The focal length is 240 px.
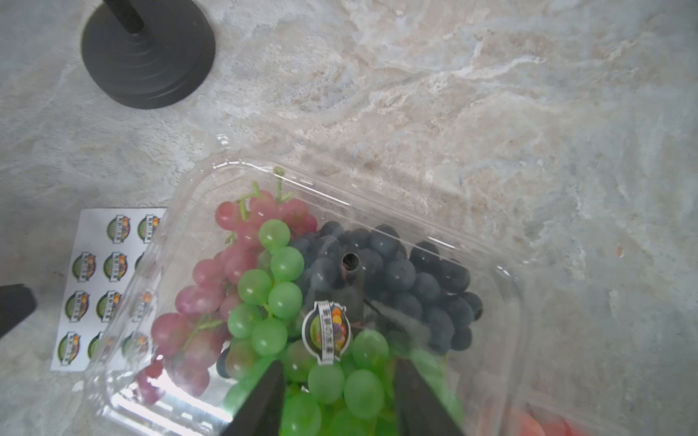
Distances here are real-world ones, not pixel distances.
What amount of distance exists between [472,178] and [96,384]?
13.35 inches

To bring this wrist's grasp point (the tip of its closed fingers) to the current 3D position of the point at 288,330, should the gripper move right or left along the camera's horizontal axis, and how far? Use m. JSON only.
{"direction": "left", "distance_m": 0.027}

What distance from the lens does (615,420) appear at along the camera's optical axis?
0.609ft

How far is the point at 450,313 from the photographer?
14.2 centimetres

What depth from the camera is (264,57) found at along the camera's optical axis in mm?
237

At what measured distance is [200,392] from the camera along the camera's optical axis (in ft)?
0.445

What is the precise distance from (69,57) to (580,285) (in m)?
0.499

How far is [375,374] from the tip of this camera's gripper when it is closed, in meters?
0.030

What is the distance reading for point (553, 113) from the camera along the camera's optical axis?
0.764 feet

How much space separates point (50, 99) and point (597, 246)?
0.504 metres

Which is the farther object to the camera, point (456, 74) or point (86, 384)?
point (456, 74)

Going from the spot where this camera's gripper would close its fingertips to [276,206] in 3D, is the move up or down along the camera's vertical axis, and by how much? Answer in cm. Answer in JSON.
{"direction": "up", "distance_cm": 6.7}

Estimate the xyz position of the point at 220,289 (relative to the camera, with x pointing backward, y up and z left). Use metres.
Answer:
(-0.151, -0.033, 0.072)

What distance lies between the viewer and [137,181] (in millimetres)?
213

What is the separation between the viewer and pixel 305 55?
0.238 meters

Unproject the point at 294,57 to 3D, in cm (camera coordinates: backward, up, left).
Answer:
(-23.8, 15.8, 4.3)

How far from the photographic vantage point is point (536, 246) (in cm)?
20.9

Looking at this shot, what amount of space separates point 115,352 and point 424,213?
26.6cm

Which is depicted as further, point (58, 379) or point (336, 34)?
point (336, 34)

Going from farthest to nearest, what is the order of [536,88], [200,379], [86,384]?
[536,88]
[86,384]
[200,379]

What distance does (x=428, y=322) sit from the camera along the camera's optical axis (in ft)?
0.443

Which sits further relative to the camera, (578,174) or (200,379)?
(578,174)

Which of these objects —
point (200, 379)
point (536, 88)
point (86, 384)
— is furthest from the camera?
point (536, 88)

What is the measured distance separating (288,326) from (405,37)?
0.272 meters

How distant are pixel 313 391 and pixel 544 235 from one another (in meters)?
0.223

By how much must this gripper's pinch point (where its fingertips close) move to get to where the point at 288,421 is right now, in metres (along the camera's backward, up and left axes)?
(-0.016, -0.029, 0.023)

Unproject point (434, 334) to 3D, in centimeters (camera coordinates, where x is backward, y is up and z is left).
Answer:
(-13.4, -5.3, -5.3)
